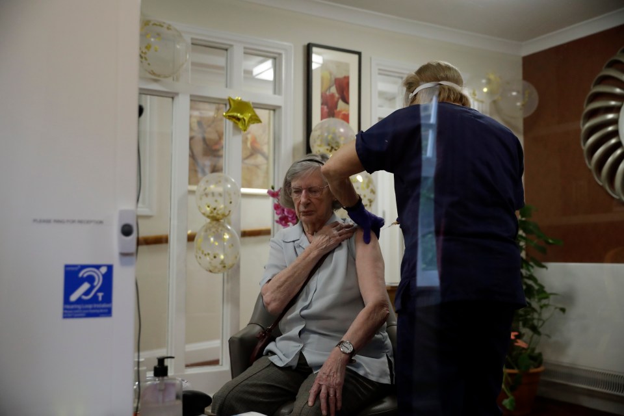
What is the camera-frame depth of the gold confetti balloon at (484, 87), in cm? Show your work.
Edge pixels: (468, 96), (502, 80)
Actual size parallel to the image plane ~ 20.4 cm
Apparent size = sqrt((502 - 468)**2 + (96 - 80)**2) = 38 px
Focal length ~ 580 px
Depth = focal length * actual size / apparent size = 580 * 20.4 / 38 = 311.4 cm
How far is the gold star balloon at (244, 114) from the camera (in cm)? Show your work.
Edge pixels: (228, 97), (261, 123)
Actual size parallel to the image plane ~ 20.9 cm
Apparent size = sqrt((261 - 228)**2 + (123 - 97)**2) = 42 px
Depth = focal length * actual size / apparent size = 580 * 20.9 / 42 = 288.6 cm
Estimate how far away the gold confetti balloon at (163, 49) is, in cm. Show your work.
Edge pixels: (159, 20), (159, 79)
Actual size parallel to the image plane ~ 25.9 cm
Apparent size = 79 - 20 = 59 px
Depth = focal length * actual size / apparent size = 580 * 25.9 / 59 = 254.6 cm
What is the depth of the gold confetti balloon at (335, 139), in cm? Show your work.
Edge pixels: (309, 136), (355, 136)
Actual size parallel to the image plane ~ 22.6 cm
Apparent size = 355 - 309 = 46 px
Depth = focal length * actual size / apparent size = 580 * 22.6 / 46 = 285.0 cm
